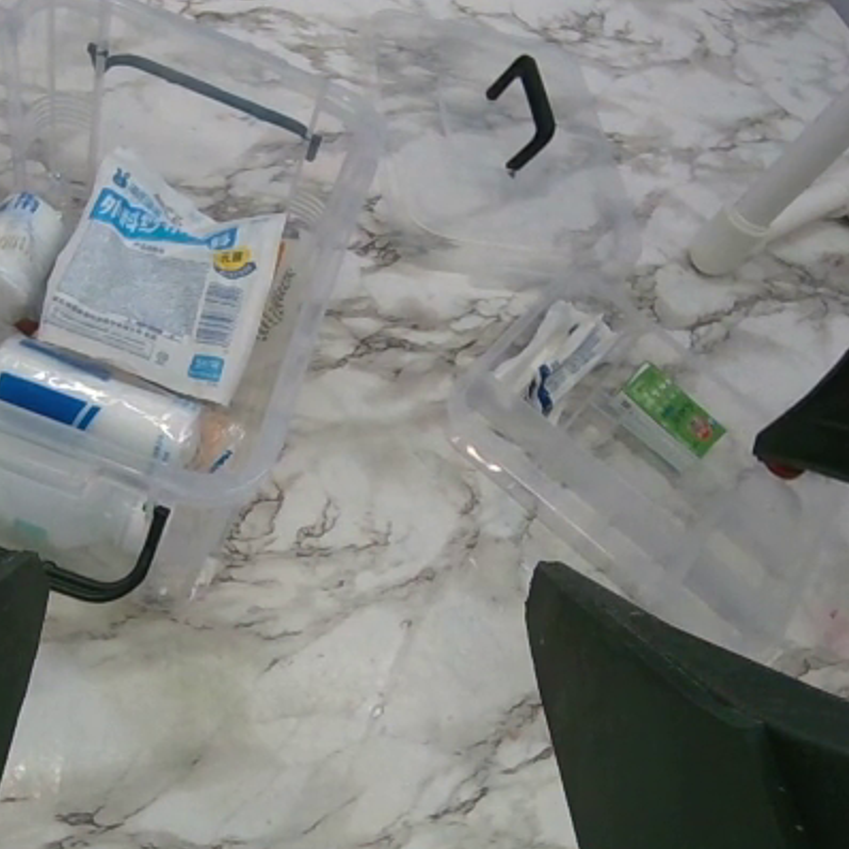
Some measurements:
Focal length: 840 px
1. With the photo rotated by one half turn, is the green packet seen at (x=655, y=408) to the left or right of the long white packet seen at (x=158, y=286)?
left
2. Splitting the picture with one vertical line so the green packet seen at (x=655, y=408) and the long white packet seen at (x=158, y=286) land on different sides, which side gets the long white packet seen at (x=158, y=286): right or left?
left
